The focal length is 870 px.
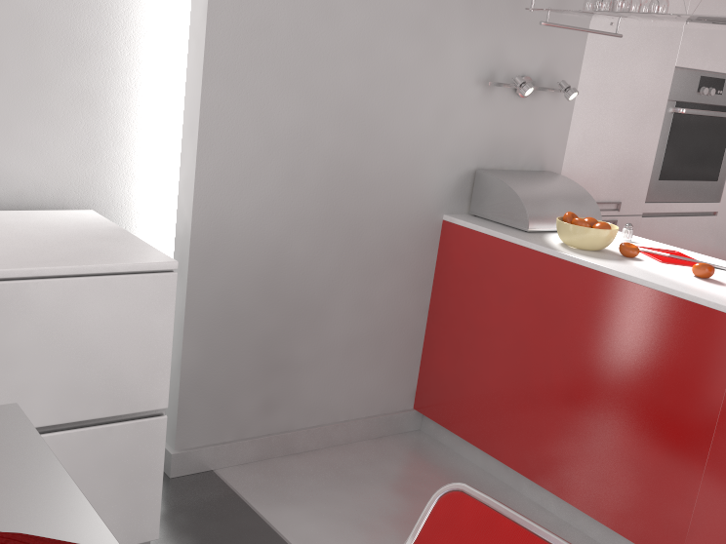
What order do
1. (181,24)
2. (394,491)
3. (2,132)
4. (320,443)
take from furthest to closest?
(320,443)
(394,491)
(181,24)
(2,132)

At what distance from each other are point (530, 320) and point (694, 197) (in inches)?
66.5

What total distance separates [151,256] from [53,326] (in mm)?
301

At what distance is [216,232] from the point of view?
2704mm

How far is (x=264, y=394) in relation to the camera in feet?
9.82

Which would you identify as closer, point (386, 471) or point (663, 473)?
point (663, 473)

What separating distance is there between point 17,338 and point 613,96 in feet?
8.73

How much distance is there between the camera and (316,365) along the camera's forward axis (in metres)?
3.10

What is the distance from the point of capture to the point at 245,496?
278 centimetres

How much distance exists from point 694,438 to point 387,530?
3.10 feet

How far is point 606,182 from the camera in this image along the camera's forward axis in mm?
3789

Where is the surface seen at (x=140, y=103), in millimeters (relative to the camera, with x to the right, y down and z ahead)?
(-690, -521, 2660)

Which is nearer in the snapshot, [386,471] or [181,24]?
[181,24]

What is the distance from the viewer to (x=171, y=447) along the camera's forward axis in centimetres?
284

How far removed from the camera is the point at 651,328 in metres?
2.59

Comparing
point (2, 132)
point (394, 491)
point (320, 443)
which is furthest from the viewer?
point (320, 443)

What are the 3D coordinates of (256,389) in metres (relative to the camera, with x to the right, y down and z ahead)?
(-0.37, 0.41, 2.96)

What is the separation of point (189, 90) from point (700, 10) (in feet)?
7.84

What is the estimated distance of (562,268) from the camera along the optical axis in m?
2.84

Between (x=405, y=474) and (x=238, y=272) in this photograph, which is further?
(x=405, y=474)

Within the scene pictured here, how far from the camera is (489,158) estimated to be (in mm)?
3332

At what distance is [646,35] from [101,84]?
7.47ft

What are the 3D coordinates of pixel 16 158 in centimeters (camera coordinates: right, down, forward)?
(-101, -33, 248)
